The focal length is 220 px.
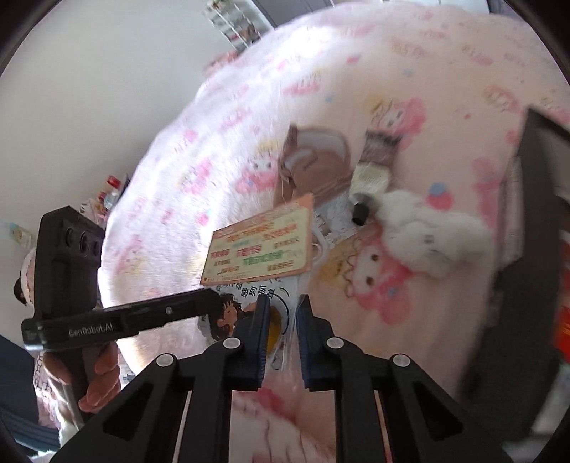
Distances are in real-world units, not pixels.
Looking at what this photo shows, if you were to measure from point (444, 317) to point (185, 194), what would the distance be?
1.478 ft

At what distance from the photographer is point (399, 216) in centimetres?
16.9

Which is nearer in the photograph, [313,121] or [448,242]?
[448,242]

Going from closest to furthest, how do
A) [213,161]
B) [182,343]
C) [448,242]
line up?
[448,242] < [182,343] < [213,161]

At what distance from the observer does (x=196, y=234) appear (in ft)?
1.11

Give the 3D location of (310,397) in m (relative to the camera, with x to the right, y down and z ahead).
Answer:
(0.028, 0.151, 0.176)

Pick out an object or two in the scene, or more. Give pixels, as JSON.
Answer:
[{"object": "brown pouch", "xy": [317, 160]}, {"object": "dark container", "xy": [534, 214]}]

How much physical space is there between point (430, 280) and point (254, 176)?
269mm

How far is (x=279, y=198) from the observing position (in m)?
0.28

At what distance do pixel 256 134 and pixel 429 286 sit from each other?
35.5 cm

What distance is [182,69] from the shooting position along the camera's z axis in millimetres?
1448

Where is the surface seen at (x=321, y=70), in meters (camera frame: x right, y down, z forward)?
(0.079, -0.348, 0.338)

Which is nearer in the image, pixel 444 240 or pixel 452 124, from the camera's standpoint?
pixel 444 240

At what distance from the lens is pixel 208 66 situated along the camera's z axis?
61.21 inches

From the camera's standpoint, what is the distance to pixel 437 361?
13.2cm

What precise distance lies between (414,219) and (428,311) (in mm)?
80

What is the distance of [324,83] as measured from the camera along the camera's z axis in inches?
12.63

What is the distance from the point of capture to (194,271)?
0.31 meters
